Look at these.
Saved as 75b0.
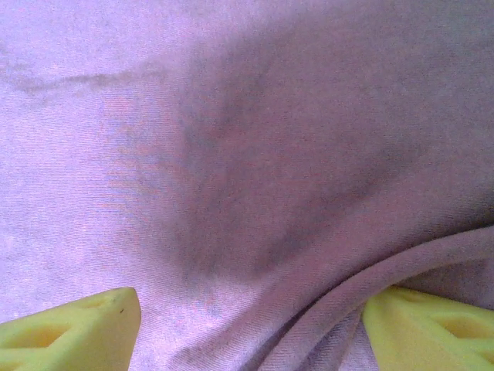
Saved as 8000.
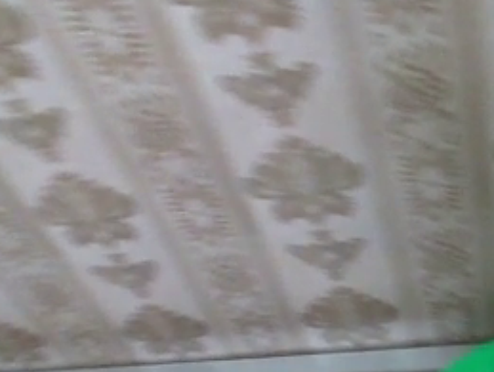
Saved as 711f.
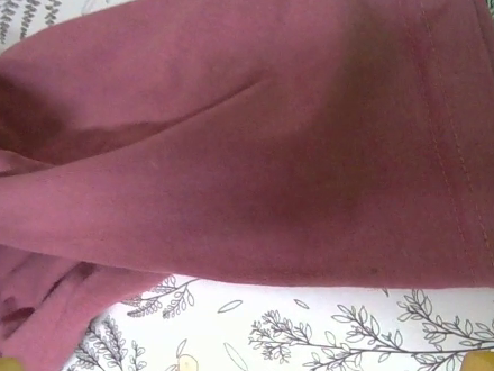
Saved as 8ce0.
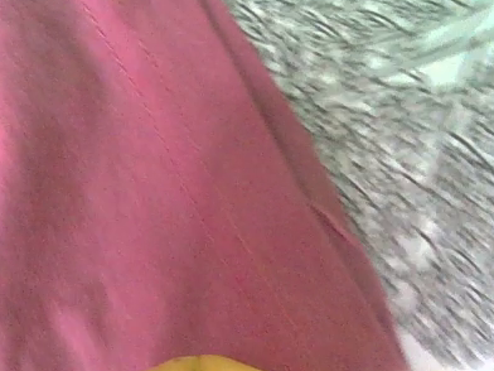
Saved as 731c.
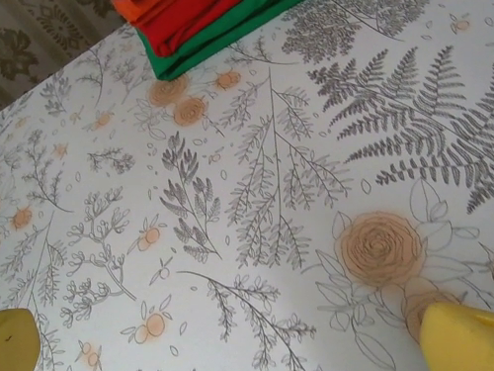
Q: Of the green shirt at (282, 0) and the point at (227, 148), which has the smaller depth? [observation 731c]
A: The point at (227, 148)
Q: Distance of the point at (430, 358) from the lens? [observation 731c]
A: 9.5 centimeters
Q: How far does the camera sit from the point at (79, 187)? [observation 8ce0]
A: 10.4 centimeters
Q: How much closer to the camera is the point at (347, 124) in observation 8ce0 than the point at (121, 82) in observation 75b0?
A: 2.3 centimeters
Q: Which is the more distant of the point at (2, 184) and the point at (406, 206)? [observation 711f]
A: The point at (2, 184)
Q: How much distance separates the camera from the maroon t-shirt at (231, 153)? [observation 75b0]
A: 10.7 centimeters
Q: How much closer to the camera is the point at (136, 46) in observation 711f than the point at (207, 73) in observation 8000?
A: 18.4 centimeters
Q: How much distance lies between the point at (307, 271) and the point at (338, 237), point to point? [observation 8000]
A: 4.2 centimeters
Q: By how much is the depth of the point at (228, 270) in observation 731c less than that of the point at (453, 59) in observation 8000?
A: 13.9 centimeters
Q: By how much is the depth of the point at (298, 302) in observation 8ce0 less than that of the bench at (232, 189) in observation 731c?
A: 14.7 centimeters
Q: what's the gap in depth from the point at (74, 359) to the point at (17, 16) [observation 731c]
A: 19.9 centimeters
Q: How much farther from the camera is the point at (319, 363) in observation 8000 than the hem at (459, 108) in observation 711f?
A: 39.5 centimeters
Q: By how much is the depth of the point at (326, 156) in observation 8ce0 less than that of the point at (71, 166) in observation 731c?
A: 21.8 centimeters
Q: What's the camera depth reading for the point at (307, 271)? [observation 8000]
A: 48.9 centimeters
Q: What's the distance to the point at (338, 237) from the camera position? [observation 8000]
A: 46.0 centimeters
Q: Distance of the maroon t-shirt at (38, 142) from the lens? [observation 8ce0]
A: 10.5 centimeters
